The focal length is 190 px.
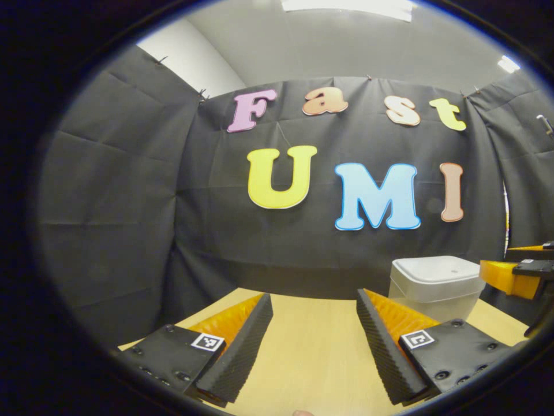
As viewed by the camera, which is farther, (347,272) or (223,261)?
(223,261)

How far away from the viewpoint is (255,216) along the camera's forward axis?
912 millimetres

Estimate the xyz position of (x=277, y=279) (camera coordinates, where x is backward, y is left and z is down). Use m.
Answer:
(-0.845, 0.007, 0.394)

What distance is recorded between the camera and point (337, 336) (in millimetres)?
442

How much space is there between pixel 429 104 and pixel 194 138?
1.617 m

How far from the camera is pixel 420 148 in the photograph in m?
0.712

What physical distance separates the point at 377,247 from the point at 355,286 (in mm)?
235

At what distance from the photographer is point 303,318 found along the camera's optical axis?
0.599 metres

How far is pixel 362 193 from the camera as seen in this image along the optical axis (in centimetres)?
76.7

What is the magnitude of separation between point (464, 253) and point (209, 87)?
2551 millimetres

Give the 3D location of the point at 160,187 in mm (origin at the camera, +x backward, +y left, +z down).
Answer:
(-988, 736, -147)

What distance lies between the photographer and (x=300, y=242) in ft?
2.732

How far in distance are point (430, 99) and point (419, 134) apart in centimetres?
44.6

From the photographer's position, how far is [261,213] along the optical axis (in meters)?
0.906

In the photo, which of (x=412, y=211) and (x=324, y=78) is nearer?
(x=412, y=211)

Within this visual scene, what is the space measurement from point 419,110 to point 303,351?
4.780 feet

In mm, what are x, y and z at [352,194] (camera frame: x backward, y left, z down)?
(-782, -338, -72)

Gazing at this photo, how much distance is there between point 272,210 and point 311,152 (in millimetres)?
374

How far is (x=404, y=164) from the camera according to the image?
72.4cm

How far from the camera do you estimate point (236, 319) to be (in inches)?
4.01

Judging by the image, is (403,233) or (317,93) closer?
(403,233)
